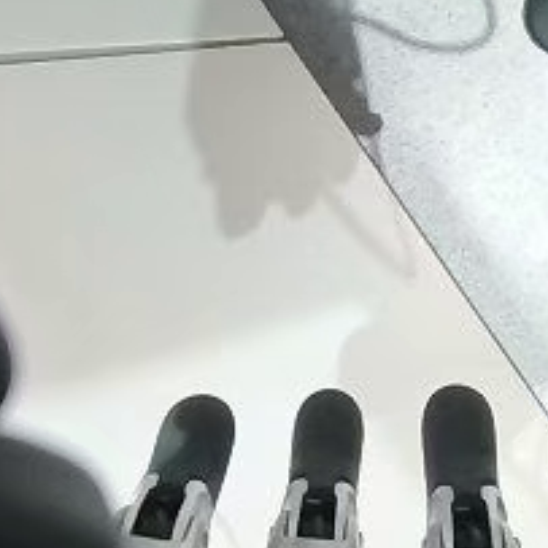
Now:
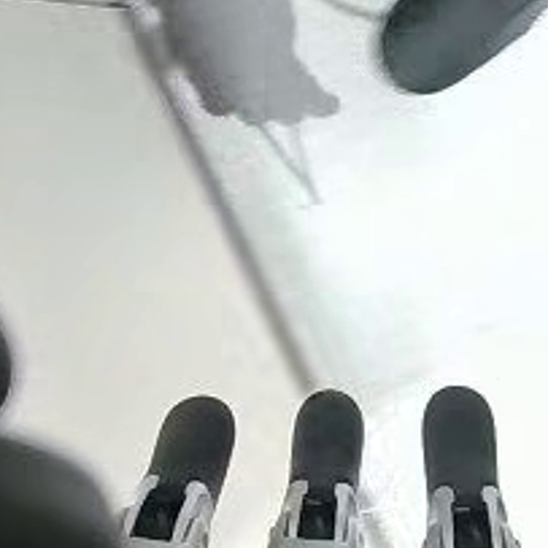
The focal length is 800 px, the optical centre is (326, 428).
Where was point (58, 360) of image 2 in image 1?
[290, 356]
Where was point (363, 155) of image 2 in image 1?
[511, 133]
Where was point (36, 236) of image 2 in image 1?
[255, 248]
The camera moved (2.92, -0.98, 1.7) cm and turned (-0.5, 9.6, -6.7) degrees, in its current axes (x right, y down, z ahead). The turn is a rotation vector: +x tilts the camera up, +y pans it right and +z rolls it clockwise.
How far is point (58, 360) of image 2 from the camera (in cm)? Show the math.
Match in image 1: (290, 356)
Lens distortion: small
With the camera's turn undone = (290, 356) rotated by (0.5, -9.6, 6.7) degrees = (163, 336)
Disparity in x = 163 - 58 = 105 px
Pixels from centre = 163 - 326 = -163 px
Depth = (focal length * move right - pixels from centre * move ahead) / disparity = (800 * 2.92 - (-163) * 1.7) / 105 = (2336 - (-277.1)) / 105 = 2613.1 / 105 = 24.9 cm
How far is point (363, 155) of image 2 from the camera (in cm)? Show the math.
Match in image 1: (511, 133)
Lens distortion: small
With the camera's turn undone = (511, 133) rotated by (0.5, -9.6, 6.7) degrees = (407, 149)
Disparity in x = 407 - 363 = 44 px
Pixels from centre = 407 - 326 = 81 px
Depth = (focal length * move right - pixels from centre * move ahead) / disparity = (800 * 2.92 - 81 * 1.7) / 44 = (2336 - 137.7) / 44 = 2198.3 / 44 = 50.0 cm
